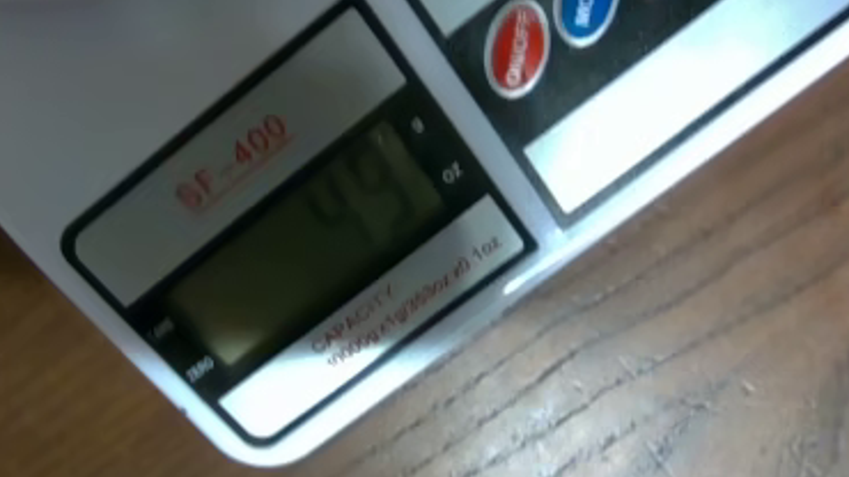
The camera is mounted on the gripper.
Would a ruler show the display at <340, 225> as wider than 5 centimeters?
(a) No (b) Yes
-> (a) No
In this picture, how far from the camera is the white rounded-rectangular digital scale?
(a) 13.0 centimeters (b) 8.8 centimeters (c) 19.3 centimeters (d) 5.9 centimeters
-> (a) 13.0 centimeters
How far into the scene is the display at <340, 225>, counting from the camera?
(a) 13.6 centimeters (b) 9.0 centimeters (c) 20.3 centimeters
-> (a) 13.6 centimeters
